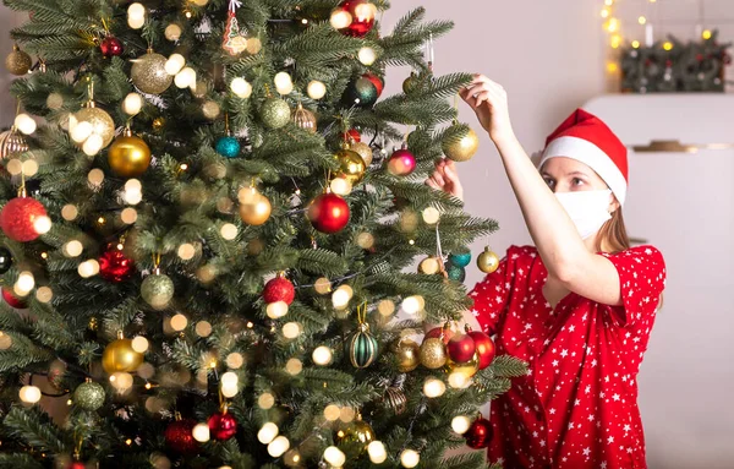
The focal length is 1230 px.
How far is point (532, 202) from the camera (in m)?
2.290
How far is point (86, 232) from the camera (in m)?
2.015
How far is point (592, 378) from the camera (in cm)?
253.0
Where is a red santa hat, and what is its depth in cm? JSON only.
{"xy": [591, 150], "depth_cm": 260.9}
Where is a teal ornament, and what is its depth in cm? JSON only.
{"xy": [361, 348], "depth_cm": 199.0}
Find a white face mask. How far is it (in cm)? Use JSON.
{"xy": [586, 210], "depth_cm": 256.9}
